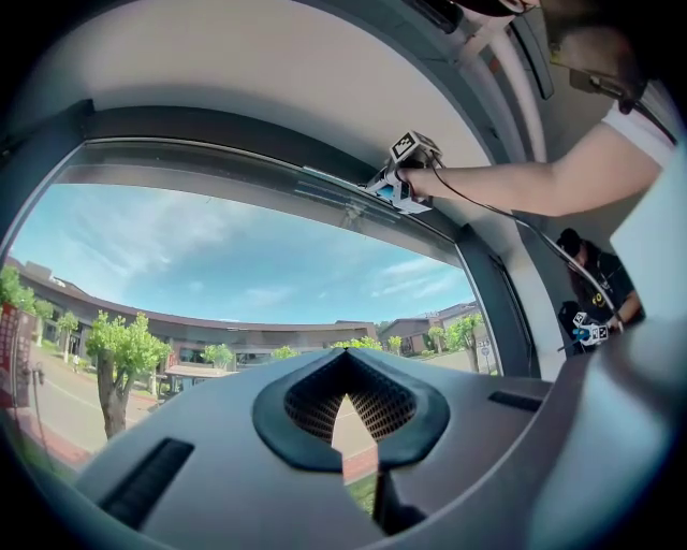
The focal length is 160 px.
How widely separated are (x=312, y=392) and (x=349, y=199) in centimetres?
50.5

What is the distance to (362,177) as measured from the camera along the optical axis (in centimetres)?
45.0

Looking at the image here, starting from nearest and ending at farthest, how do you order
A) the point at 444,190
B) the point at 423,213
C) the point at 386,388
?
the point at 386,388, the point at 444,190, the point at 423,213

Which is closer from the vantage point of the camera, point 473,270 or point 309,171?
point 309,171

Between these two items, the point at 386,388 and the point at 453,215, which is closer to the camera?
the point at 386,388

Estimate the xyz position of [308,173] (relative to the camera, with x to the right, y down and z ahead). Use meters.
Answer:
(-0.092, -0.269, 0.397)

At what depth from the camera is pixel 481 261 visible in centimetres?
65.6

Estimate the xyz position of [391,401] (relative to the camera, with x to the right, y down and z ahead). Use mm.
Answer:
(23, 61, 63)

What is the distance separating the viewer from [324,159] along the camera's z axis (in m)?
0.39

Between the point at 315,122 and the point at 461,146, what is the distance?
44.4cm

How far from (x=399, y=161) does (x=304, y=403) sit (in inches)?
15.12

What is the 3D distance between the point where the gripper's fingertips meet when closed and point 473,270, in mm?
861

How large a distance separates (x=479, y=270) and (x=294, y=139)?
3.012ft

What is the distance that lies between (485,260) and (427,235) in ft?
1.12

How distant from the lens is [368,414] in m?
0.08

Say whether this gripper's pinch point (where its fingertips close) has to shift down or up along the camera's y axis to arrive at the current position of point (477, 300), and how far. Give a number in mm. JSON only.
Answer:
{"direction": "down", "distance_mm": 82}

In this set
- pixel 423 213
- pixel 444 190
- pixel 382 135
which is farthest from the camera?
pixel 423 213

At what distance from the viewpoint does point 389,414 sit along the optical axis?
0.208 ft

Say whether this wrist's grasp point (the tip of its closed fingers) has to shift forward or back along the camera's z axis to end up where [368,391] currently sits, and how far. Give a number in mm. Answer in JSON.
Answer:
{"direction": "back", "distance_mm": 31}

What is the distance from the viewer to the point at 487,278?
62.1 centimetres

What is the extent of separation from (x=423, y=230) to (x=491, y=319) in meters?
0.52

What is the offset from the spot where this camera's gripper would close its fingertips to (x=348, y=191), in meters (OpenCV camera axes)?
(0.011, -0.300, 0.356)

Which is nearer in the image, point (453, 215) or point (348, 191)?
point (348, 191)

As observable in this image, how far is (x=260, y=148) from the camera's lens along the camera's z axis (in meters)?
0.32

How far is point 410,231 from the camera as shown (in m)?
0.61

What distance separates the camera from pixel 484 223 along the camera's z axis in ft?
2.39

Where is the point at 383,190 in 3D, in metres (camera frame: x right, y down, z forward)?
(0.103, -0.202, 0.370)
